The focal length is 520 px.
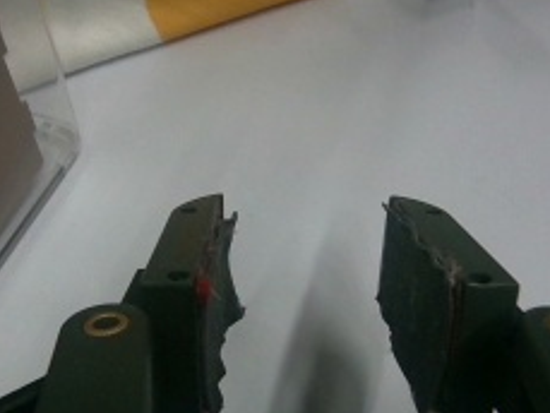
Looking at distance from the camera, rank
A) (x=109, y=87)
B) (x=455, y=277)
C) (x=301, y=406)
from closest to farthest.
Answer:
(x=455, y=277)
(x=301, y=406)
(x=109, y=87)

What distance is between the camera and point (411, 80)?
0.183 m

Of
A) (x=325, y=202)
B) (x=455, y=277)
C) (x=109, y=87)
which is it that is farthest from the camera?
(x=109, y=87)

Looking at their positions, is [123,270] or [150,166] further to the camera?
[150,166]

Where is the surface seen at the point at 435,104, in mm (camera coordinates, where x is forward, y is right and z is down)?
(176, 53, -34)

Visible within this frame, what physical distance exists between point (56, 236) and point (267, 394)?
6.7 centimetres

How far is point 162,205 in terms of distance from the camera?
0.141 metres

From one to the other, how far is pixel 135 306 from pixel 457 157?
4.79 inches

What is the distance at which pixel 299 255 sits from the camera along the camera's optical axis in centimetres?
13.5

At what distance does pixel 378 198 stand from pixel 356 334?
0.142 ft

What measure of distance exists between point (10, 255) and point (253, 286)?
0.061 metres

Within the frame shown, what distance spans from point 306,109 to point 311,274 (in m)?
0.061

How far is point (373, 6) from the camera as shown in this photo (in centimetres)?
20.8

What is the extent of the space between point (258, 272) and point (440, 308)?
0.063 m

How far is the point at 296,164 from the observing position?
0.154 m

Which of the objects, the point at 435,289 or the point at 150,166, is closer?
the point at 435,289

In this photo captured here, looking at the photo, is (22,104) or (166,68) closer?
(22,104)

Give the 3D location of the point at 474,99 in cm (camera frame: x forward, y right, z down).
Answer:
(18.0, 6.7, -3.6)

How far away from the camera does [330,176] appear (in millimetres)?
152

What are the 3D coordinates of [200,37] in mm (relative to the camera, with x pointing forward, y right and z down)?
(187, -27, -60)

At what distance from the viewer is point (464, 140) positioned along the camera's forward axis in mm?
167

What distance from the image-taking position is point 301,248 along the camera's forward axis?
136mm

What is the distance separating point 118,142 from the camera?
0.153 m
